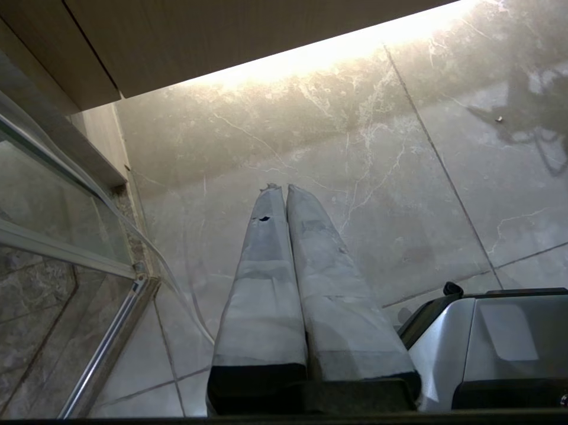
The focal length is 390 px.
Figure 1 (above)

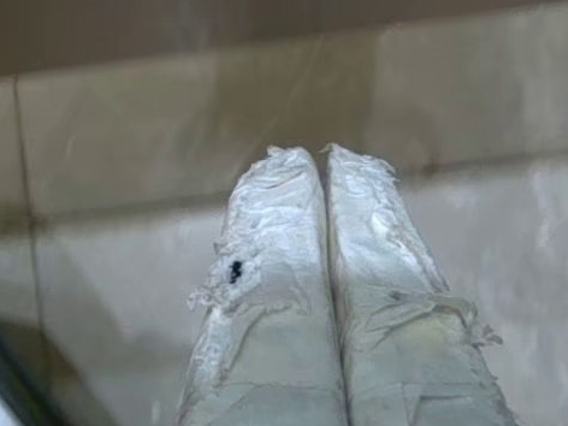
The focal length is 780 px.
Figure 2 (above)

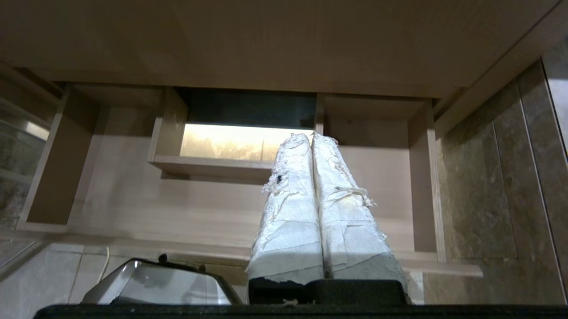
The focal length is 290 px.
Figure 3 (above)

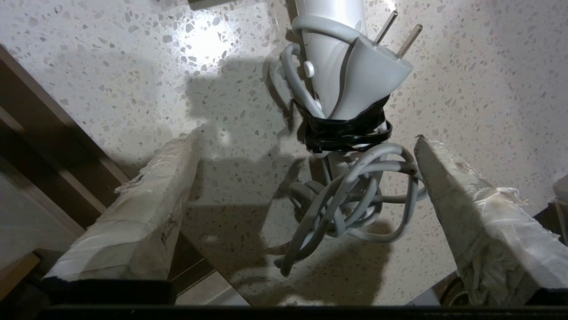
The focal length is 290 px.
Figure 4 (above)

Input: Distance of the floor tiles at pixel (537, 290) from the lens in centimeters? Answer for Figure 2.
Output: 64.4 centimetres
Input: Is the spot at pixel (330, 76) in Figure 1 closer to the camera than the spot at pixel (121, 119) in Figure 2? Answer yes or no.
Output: no
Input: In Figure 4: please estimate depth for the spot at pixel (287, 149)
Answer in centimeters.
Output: 20.7 centimetres
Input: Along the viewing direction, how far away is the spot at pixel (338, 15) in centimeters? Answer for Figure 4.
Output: 15.5 centimetres
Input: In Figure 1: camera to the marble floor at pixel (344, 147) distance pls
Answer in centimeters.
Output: 72.2 centimetres
